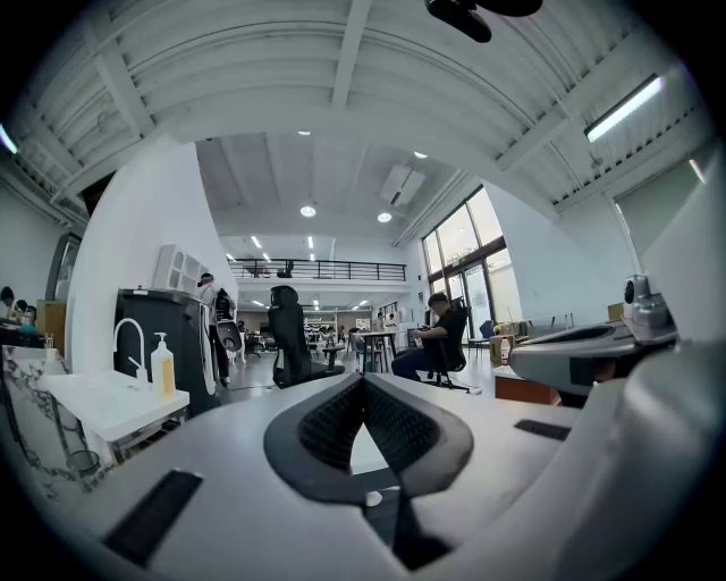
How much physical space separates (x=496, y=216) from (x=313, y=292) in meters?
6.305

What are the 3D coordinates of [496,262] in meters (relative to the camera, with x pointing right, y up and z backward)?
(3.492, 0.745, -3.778)

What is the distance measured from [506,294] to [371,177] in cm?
547.6

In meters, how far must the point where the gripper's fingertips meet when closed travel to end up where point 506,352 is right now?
1.314

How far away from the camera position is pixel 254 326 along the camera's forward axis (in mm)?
6069

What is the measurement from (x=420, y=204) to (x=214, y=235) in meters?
6.358

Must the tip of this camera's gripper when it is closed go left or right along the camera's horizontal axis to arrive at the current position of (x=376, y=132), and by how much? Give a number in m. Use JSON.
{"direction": "right", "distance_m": 0.110}

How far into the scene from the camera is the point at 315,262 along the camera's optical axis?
6.887 meters

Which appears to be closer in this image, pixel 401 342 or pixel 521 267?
pixel 521 267

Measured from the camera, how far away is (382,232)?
745.4 centimetres

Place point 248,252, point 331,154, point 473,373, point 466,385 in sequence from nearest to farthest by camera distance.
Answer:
point 466,385 < point 473,373 < point 331,154 < point 248,252

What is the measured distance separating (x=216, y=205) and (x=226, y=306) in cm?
601.7

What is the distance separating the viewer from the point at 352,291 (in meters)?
6.808

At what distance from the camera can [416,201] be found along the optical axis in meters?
6.095

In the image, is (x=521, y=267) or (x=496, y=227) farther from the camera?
(x=496, y=227)

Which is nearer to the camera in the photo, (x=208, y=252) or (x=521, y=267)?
(x=208, y=252)

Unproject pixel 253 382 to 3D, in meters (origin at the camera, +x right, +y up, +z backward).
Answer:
(-1.677, -1.420, -2.204)

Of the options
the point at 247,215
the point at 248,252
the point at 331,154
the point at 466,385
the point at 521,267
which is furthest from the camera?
the point at 248,252

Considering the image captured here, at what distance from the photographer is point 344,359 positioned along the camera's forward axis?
182.49 inches

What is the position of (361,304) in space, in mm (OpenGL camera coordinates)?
(-42, -597, -7530)

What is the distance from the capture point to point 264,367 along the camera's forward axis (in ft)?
11.085

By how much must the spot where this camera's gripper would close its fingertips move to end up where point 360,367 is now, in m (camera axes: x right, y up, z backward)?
(-0.045, -1.296, -2.783)

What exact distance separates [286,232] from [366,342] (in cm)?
581.2

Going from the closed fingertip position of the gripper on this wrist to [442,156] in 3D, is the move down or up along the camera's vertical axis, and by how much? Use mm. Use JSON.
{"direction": "up", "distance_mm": 1387}

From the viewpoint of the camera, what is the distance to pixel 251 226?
234.40 inches

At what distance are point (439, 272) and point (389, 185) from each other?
11.435 feet

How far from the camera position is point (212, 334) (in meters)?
1.875
